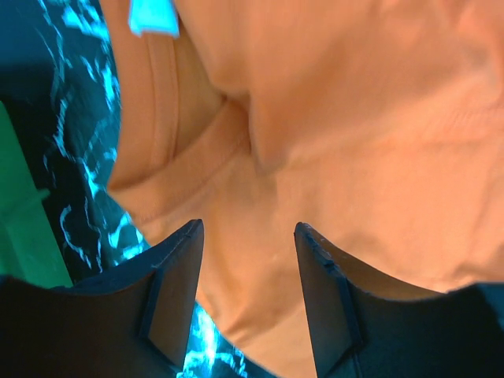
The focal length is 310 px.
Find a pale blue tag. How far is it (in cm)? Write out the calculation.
Position in the image: (154, 16)
Opposite edges: (129, 18), (177, 18)
Size in pixels = 177 - 129 = 48 px
True size ≈ 2.0 cm
Depth = focal length * true size / size in pixels = 310 * 2.0 / 48 = 12.9 cm
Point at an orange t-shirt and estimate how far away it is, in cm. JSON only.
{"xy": [347, 118], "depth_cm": 16.3}
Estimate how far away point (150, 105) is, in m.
0.152
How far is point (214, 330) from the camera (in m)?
0.217
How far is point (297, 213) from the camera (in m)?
0.185
